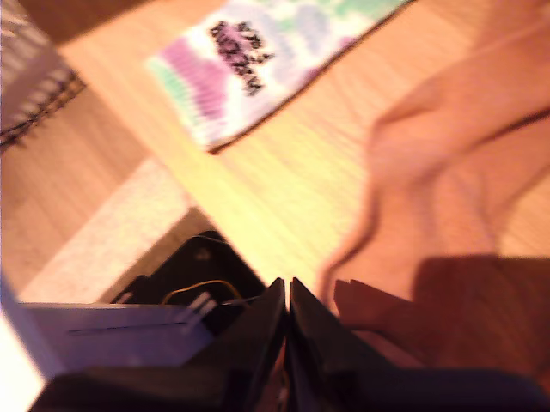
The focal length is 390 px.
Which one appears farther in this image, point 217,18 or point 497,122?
point 217,18

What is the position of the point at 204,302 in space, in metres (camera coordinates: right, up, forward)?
(-0.158, -0.197, 0.813)

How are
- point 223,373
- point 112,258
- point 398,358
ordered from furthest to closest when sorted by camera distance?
point 112,258
point 398,358
point 223,373

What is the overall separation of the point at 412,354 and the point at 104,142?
1.069 m

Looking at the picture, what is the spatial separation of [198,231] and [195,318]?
0.802 ft

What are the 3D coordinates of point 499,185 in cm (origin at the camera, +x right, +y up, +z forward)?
(11.1, 1.1, 19.8)

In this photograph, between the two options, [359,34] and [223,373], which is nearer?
[223,373]

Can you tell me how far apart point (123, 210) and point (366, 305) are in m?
0.948

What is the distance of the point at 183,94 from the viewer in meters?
0.237

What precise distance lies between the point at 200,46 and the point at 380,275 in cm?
17.1

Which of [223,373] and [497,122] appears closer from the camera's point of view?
[223,373]

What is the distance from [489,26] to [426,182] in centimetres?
9.4

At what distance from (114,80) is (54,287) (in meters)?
0.969

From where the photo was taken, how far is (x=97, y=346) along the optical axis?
507mm

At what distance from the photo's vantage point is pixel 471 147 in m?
0.203

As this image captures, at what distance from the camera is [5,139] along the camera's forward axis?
1146mm

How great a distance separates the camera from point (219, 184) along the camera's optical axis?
23.5cm

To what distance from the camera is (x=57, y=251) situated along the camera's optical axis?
1.060 meters

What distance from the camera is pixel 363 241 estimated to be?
0.684 feet

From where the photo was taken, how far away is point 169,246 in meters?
0.977

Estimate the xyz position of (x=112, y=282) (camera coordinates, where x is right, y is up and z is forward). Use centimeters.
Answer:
(-42.9, -19.0, 99.4)

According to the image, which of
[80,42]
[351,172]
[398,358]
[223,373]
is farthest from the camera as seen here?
[80,42]

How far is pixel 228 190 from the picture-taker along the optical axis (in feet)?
0.764
